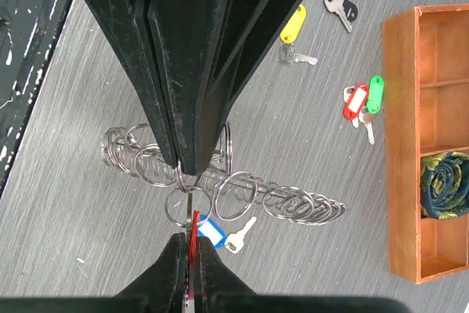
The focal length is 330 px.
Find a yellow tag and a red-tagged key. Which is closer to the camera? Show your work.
Yellow tag: pixel (288, 35), depth ≈ 38.6 cm
Red-tagged key: pixel (355, 103), depth ≈ 42.5 cm
Comparison: 38.6 < 42.5
Closer: yellow tag
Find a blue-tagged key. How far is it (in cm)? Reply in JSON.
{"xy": [208, 229], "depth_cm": 39.7}
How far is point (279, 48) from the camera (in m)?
0.390
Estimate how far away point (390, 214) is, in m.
0.465
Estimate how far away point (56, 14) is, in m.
0.324
